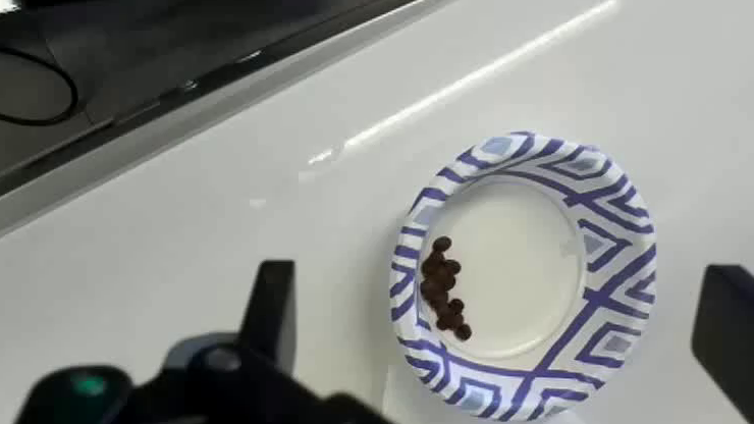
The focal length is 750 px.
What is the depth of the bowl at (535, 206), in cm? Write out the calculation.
True size ≈ 15.0 cm
Opposite edges: (522, 131), (522, 420)
Size in the image = 420 - 131 = 289 px
Depth = focal length * true size / size in the image = 750 * 15.0 / 289 = 38.9 cm
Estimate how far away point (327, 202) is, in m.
0.390
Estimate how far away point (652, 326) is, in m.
0.449
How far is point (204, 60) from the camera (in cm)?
118.7
